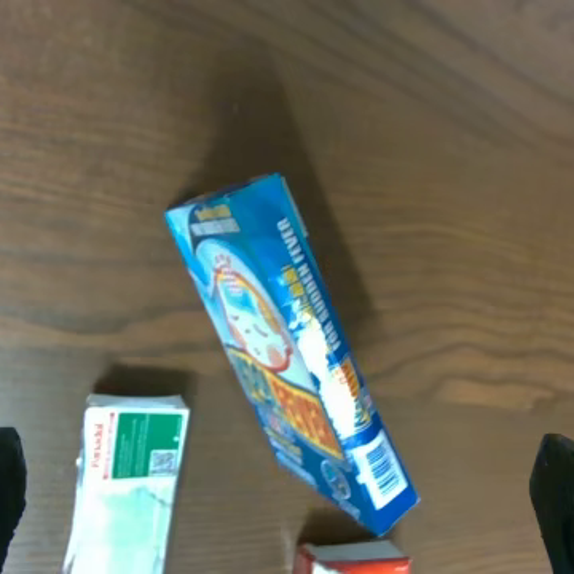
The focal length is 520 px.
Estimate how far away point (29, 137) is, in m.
0.261
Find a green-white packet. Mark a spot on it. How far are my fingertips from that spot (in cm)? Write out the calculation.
Where the fingertips would meet: at (274, 474), depth ≈ 9.5 cm
Green-white packet: at (133, 428), depth ≈ 26.4 cm
Ahead = object depth - fingertip depth = 26.4 - 9.5 = 16.9 cm
Right of the fingertips ≈ -7.3 cm
Down from the fingertips ≈ 3.8 cm
Total distance = sqrt(ahead^2 + right^2 + down^2) = sqrt(16.9^2 + (-7.3)^2 + 3.8^2) = 18.8 cm
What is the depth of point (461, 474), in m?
0.387
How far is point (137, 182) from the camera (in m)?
0.283
